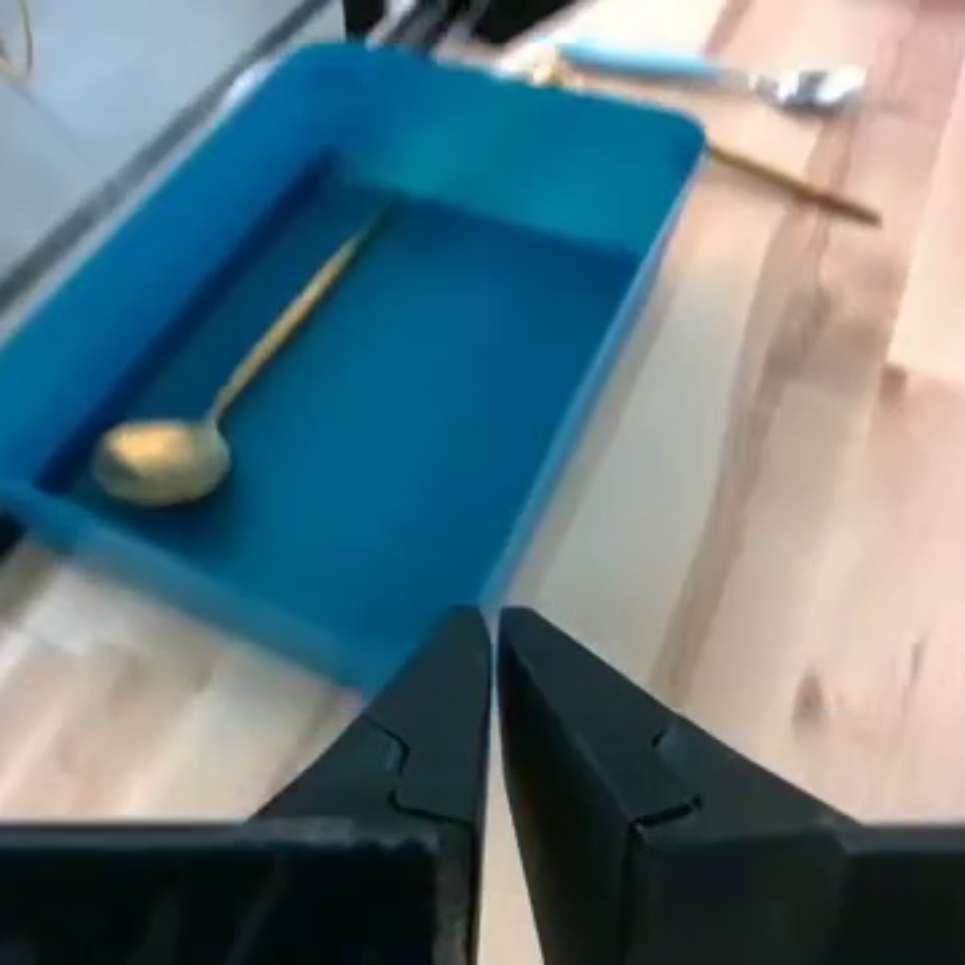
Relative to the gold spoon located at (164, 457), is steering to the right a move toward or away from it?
Away from
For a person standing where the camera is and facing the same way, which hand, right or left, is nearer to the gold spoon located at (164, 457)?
Left
